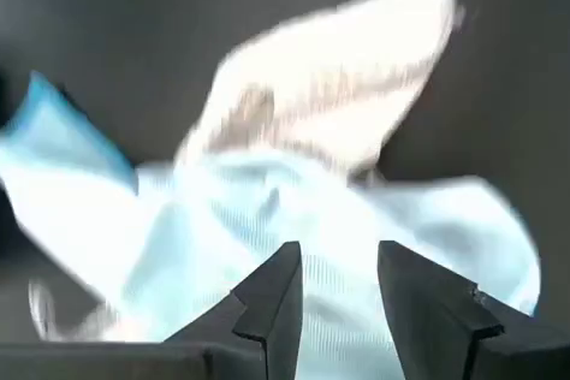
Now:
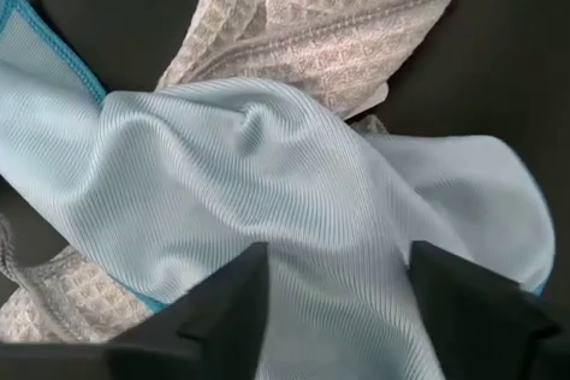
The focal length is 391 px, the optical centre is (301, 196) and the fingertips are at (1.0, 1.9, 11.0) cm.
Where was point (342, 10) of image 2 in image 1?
[339, 93]
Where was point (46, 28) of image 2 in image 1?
[73, 112]
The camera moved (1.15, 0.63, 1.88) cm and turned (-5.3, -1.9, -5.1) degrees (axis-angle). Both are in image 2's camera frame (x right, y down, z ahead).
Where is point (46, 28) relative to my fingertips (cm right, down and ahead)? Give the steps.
Match in image 1: (73, 112)
Lens distortion: small
Corrected for the turn = (73, 112) rotated by (5.3, 1.9, 5.1) degrees = (94, 55)
Parallax in x = 94 - 46 = 48 px
Pixels from centre = 94 - 301 = -207 px
Depth = (focal length * move right - pixels from centre * move ahead) / parallax = (391 * 1.15 - (-207) * 1.88) / 48 = (449.65 - (-389.16)) / 48 = 838.81 / 48 = 17.5 cm
Right of the camera: about -11.6 cm
Down from the camera: about -7.6 cm
Offset = (right, down, depth) - fingertips = (-11.6, -7.6, 17.5) - (1.0, 1.9, 11.0) = (-12.6, -9.5, 6.5) cm
Between the fingers? no
